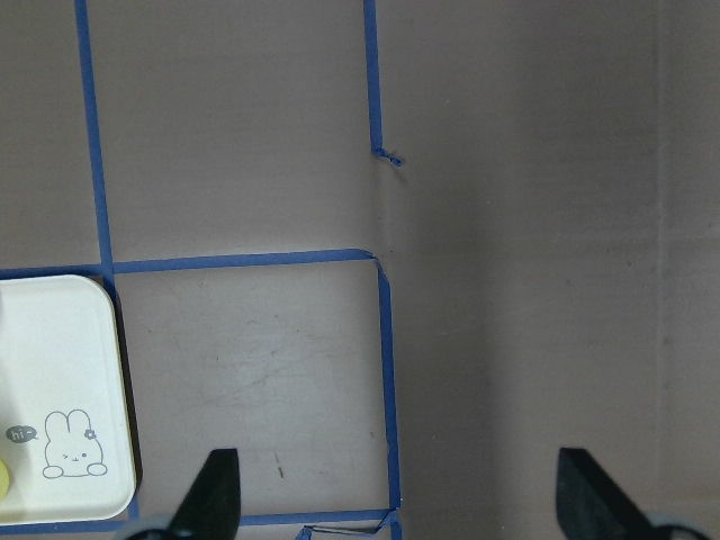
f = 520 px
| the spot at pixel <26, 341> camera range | 18.2 in. |
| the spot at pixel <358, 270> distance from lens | 17.9 in. |
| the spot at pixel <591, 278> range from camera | 17.8 in. |
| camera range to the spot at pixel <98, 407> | 18.4 in. |
